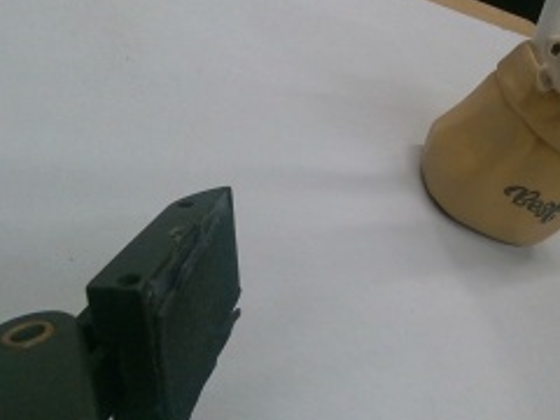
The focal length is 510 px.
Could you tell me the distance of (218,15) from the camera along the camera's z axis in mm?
265

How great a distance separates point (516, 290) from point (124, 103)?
0.185m

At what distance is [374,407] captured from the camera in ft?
0.503

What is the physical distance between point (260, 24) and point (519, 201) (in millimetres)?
165

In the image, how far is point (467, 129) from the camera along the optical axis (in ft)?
0.731

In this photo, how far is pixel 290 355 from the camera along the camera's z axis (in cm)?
15.4

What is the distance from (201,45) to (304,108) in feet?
0.179

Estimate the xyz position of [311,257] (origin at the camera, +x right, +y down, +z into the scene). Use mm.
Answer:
(12, 17, 183)

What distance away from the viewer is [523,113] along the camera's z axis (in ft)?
0.648

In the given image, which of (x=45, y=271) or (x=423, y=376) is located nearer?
(x=45, y=271)

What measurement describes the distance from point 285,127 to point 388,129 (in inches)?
2.66

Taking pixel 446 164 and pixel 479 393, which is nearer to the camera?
pixel 479 393

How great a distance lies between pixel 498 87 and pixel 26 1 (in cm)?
19.4

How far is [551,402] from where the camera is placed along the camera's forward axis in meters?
0.186

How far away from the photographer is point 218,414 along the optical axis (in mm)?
134

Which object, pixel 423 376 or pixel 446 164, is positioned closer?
pixel 423 376

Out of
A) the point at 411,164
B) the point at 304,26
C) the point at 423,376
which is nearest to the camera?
the point at 423,376

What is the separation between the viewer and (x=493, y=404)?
0.173 m

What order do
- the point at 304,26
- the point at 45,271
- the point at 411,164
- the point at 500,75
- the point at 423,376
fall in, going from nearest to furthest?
the point at 45,271 → the point at 423,376 → the point at 500,75 → the point at 411,164 → the point at 304,26

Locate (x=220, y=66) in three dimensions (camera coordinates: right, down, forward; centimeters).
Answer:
(-2.6, -6.5, 23.6)

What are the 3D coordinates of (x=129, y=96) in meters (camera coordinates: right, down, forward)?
(-0.055, -0.042, 0.198)

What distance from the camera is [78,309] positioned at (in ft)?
0.453

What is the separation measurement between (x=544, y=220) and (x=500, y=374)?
0.080m
